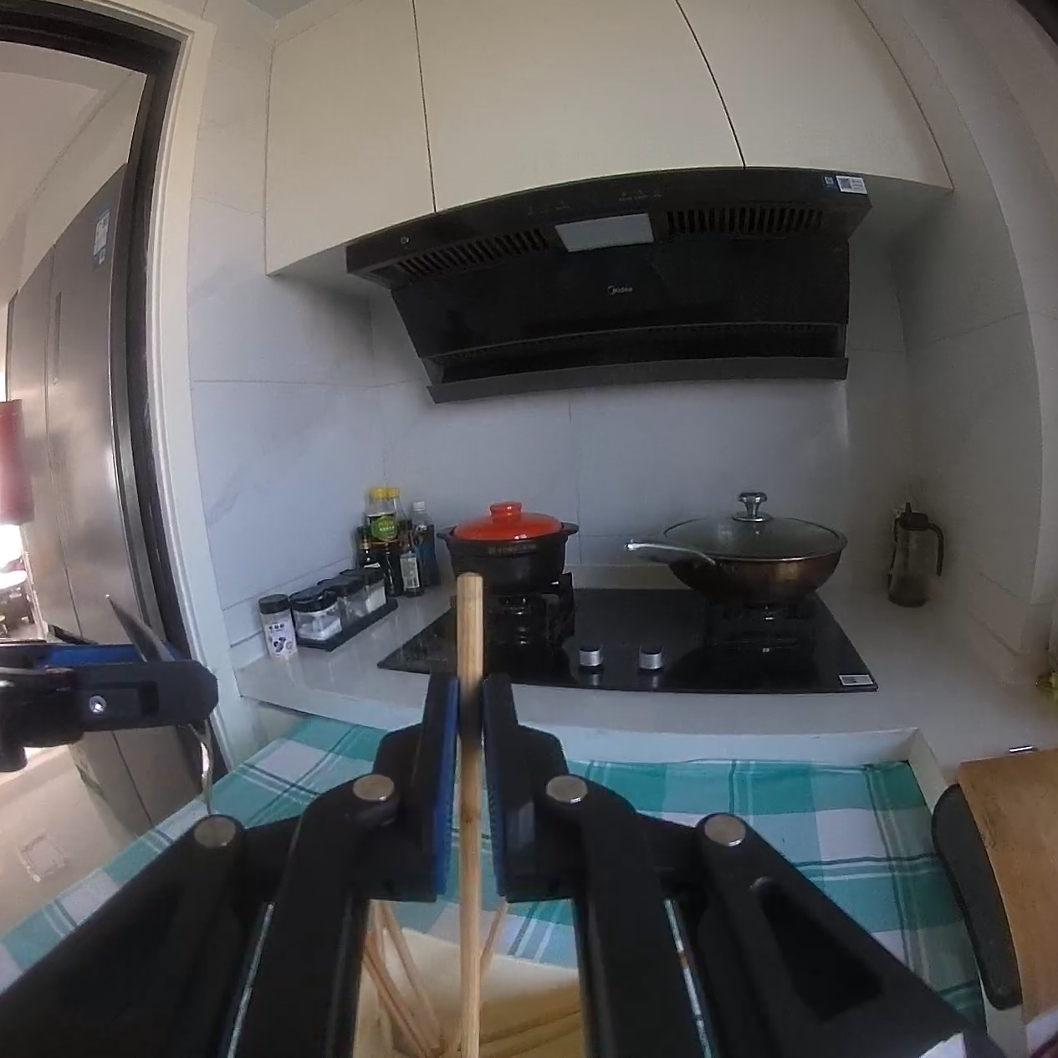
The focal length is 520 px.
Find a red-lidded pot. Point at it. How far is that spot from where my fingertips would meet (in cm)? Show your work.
Where the fingertips would meet: pixel (470, 691), depth ≈ 12.9 cm
Red-lidded pot: pixel (518, 549), depth ≈ 82.8 cm
Forward = object depth - fingertip depth = 82.8 - 12.9 = 69.9 cm
Right of the fingertips ≈ 8.3 cm
Down from the fingertips ≈ -3.6 cm
Distance = √(forward² + right² + down²) = √(69.9² + 8.3² + (-3.6)²) = 70.5 cm
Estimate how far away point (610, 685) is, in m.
0.656
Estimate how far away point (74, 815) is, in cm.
142.2
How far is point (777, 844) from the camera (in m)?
0.378
